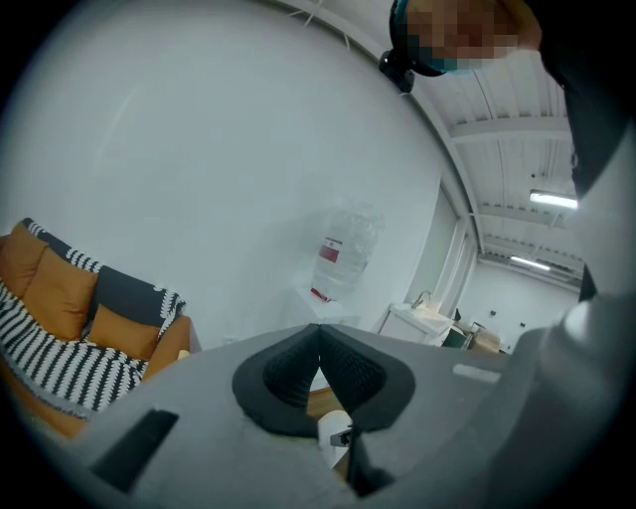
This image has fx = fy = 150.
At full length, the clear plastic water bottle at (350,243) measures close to 531mm.
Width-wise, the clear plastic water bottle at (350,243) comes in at 239mm.
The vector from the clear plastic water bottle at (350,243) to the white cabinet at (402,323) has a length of 1112mm.
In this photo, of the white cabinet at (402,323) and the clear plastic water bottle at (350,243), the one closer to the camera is the clear plastic water bottle.
